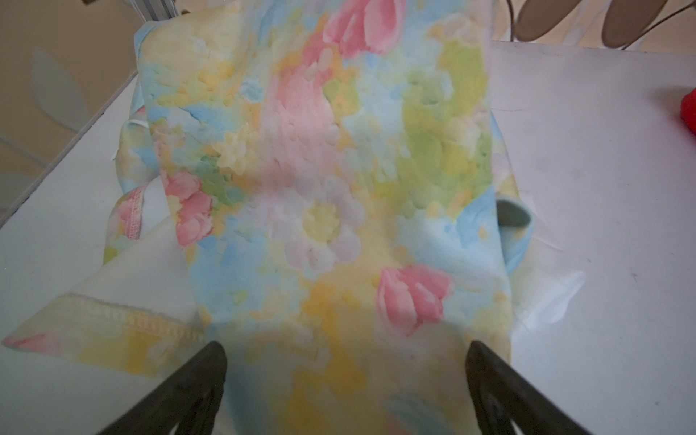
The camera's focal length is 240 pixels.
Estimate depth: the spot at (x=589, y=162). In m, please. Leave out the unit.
0.220
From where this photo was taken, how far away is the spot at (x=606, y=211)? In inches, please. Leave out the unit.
7.6
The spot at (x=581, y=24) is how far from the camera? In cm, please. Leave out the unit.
33.7
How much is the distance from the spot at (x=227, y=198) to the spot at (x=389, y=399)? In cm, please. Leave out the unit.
11.6
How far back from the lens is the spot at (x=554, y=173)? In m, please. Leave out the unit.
0.213
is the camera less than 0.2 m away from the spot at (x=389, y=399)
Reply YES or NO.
YES
